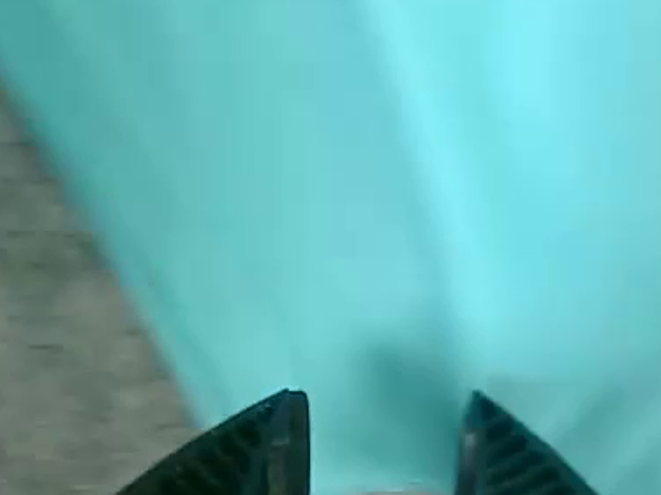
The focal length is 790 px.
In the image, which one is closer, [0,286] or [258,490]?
[258,490]

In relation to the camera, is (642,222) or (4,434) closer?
(642,222)

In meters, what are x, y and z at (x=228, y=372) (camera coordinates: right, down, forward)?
(-0.020, 0.025, 0.159)

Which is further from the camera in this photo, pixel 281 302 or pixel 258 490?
pixel 281 302

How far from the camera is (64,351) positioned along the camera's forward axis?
6.20 inches

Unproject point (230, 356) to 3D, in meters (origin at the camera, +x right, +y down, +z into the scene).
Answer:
(-0.020, 0.022, 0.157)

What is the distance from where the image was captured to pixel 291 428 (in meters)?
0.123

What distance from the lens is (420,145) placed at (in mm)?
139

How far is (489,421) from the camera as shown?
12.2 cm

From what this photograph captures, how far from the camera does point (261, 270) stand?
149mm

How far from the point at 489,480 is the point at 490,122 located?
2.43 inches

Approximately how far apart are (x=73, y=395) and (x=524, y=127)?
0.335 feet

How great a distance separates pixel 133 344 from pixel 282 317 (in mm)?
30

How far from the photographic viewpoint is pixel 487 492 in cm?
10.4

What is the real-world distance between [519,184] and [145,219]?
0.067 metres

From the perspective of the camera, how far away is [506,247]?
0.146m

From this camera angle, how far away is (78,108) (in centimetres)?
13.8

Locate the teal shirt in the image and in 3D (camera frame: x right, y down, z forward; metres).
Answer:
(575,129), at (0.042, -0.020, 0.137)
